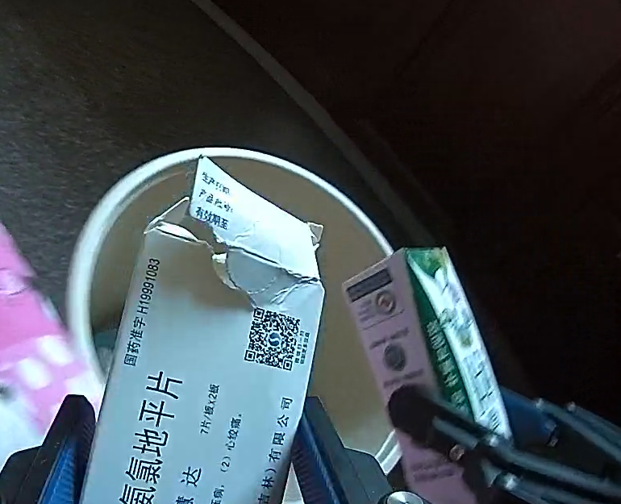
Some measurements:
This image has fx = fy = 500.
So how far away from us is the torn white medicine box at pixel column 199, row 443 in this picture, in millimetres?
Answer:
96 millimetres
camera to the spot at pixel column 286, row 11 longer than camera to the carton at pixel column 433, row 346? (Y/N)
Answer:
Y
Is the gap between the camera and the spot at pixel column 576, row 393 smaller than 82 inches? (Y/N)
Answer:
Y
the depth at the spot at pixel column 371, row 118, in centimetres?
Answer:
104.8 centimetres
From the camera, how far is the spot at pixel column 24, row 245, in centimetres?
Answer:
70.2 centimetres
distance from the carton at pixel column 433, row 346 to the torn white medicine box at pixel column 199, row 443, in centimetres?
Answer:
11.8 centimetres
